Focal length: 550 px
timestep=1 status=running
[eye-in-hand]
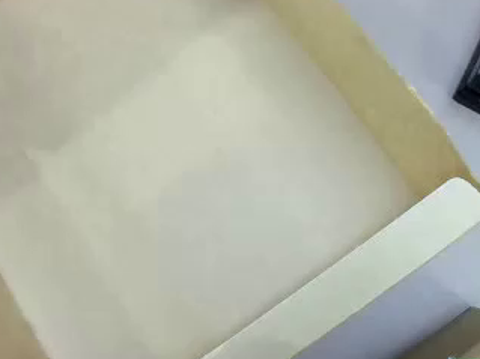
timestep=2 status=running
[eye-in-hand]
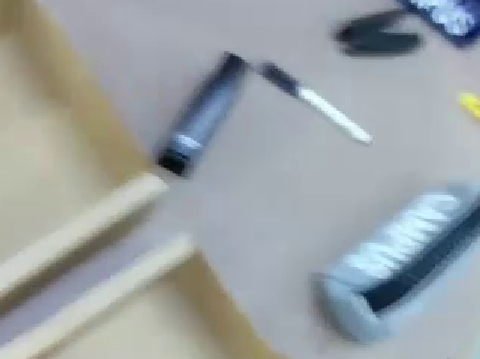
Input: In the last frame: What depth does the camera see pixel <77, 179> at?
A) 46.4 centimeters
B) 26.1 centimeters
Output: A
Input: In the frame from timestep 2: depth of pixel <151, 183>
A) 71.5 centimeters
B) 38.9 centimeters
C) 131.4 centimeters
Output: B
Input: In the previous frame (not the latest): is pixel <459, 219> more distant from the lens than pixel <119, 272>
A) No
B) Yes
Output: A
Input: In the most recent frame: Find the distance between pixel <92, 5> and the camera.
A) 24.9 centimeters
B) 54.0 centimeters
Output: B
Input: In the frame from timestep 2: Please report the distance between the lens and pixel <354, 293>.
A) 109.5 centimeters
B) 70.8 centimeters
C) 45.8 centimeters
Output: C
